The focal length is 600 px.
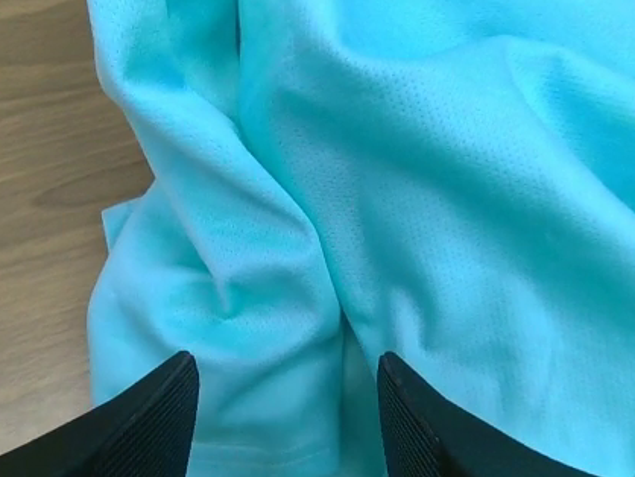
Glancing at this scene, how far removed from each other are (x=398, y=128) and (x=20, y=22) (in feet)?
0.581

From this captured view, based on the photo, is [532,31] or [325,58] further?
[532,31]

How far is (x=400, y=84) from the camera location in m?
0.145

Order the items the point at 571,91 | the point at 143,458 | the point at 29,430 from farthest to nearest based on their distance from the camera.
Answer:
the point at 29,430, the point at 571,91, the point at 143,458

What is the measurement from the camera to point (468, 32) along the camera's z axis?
173mm

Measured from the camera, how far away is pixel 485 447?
85mm

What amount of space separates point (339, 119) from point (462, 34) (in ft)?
0.157

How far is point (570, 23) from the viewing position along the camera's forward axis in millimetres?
178

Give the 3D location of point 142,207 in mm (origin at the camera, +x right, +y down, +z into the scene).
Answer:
(-59, -10, 200)

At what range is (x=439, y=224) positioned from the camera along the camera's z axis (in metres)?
0.161

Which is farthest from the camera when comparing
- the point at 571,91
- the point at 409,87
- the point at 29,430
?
the point at 29,430

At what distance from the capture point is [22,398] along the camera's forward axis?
0.198 m

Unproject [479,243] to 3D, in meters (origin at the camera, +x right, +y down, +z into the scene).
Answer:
(0.043, 0.002, 0.161)

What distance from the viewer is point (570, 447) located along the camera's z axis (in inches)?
6.46

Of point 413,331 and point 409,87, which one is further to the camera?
point 413,331

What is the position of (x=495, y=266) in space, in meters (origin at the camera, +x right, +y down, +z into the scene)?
(0.049, 0.008, 0.162)

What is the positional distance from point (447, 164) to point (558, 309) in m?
0.052

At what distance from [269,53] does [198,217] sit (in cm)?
4.9

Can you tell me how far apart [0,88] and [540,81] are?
0.195m

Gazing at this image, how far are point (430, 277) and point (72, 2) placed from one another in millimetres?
190

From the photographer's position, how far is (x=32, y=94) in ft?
0.767

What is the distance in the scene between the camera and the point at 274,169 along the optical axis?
0.168 meters

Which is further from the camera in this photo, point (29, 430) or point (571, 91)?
point (29, 430)
